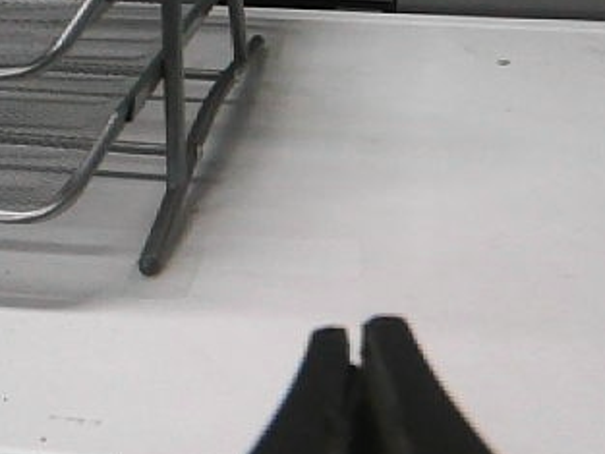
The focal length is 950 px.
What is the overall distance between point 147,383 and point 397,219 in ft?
0.523

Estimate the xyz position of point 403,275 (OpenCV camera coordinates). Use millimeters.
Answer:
(47, 22, 442)

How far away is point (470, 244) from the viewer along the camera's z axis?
1.516 ft

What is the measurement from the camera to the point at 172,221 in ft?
1.538

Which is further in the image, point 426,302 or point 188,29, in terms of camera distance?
point 188,29

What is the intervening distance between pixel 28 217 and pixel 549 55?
39.8 cm

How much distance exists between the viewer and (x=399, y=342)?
0.355 feet

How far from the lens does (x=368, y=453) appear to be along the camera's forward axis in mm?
89

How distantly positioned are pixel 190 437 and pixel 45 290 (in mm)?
116

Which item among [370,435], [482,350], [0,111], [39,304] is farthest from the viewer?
[0,111]

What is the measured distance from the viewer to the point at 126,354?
0.401m

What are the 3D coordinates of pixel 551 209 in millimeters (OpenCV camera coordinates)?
(129, -9, 488)

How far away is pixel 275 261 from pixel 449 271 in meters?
0.082

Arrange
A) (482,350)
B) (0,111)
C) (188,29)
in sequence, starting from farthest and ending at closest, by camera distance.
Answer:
1. (0,111)
2. (188,29)
3. (482,350)

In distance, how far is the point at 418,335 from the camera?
40.6cm

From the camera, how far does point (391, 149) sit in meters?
0.545

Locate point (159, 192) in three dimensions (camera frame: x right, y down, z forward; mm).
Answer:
(-75, -19, 508)

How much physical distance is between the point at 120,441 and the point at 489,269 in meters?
0.184

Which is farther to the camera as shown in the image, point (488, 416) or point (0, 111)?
point (0, 111)

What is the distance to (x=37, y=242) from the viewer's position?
0.471 meters

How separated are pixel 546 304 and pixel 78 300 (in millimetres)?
206

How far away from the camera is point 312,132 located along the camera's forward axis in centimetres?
56.4

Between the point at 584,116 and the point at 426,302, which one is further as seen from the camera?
the point at 584,116
